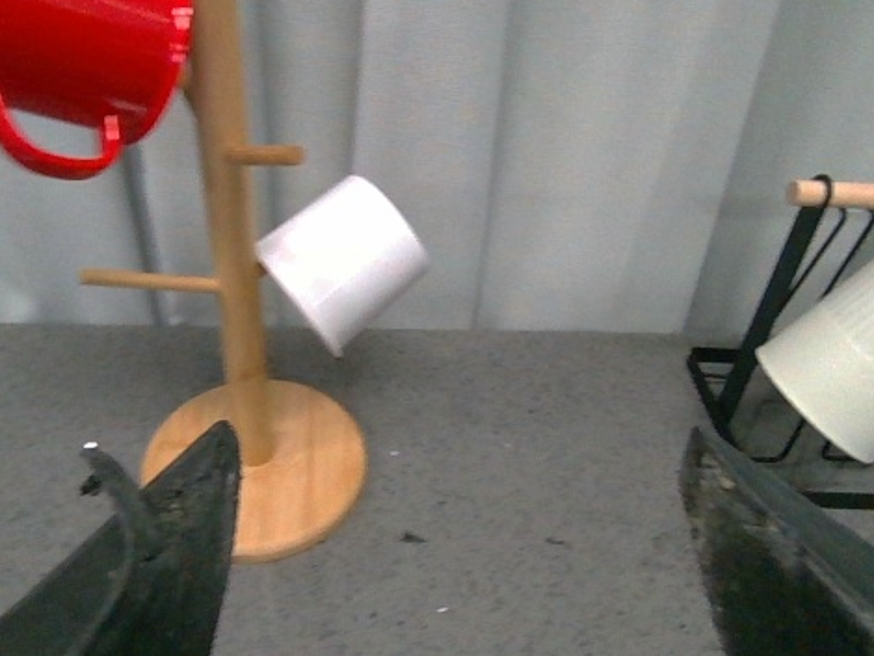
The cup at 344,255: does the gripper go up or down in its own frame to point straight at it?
Down
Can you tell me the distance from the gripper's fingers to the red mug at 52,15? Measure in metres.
About 0.203 metres
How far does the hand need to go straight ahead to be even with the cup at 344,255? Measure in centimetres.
About 24.2 centimetres
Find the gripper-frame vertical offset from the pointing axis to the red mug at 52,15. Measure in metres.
Up: 0.033 metres
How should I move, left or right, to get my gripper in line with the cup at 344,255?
Left
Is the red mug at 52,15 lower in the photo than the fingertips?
No
